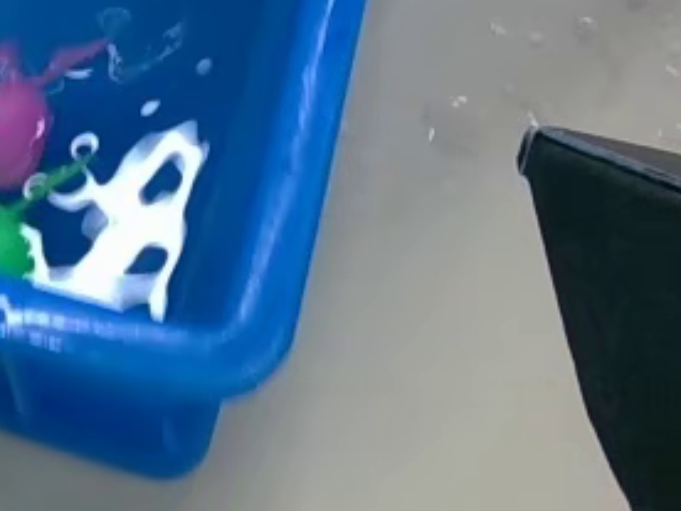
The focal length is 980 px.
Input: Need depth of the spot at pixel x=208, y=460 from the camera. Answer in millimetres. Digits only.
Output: 198
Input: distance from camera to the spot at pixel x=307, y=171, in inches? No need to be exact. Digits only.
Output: 6
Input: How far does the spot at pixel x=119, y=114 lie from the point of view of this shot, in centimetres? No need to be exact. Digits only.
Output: 21
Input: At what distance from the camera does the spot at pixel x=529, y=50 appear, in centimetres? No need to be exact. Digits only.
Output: 27
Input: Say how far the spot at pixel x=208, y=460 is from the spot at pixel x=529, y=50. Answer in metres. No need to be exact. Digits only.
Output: 0.14
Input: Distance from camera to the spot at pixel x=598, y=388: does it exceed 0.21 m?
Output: no
